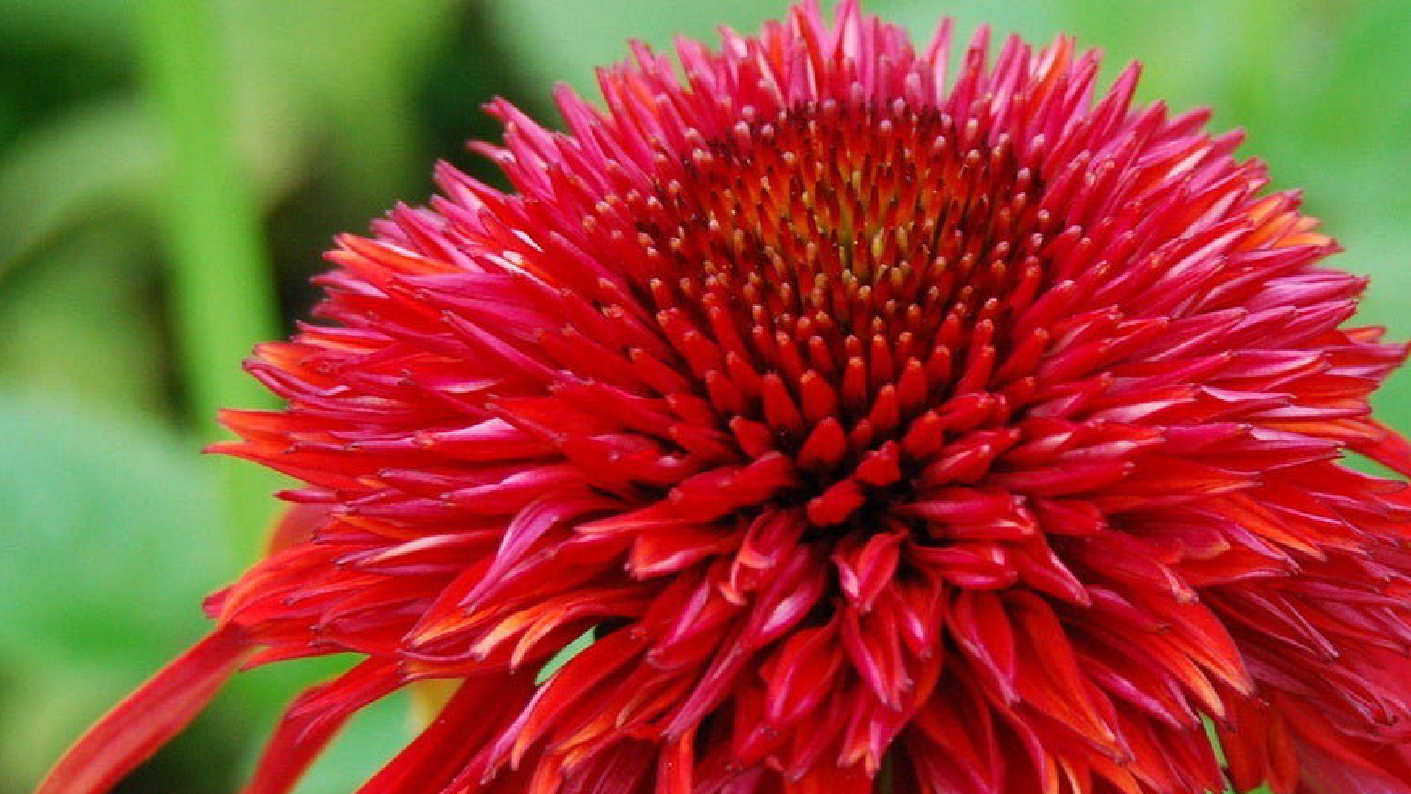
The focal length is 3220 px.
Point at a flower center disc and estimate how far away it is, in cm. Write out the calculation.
Location: (839, 283)
Edges: (707, 364), (1028, 168)
Size in pixels = √((1028 − 707)² + (364 − 168)²) = 376 px
True size ≈ 1.8 cm
Depth = focal length × true size ÷ size in pixels = 3220 × 1.8 ÷ 376 = 15.4 cm
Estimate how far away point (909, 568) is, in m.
0.15
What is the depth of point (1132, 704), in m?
0.15
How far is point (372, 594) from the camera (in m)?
0.15
